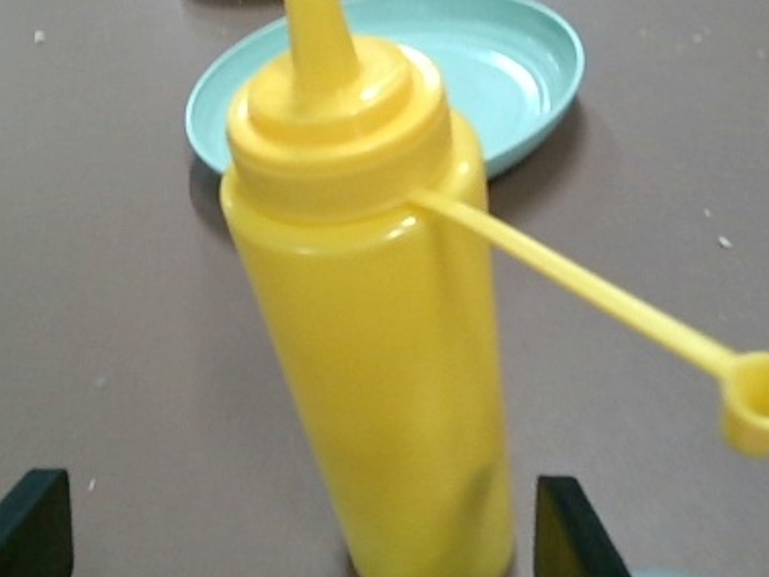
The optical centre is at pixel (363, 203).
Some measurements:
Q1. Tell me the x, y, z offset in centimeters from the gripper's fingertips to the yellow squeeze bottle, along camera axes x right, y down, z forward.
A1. [1.2, -4.5, -3.3]

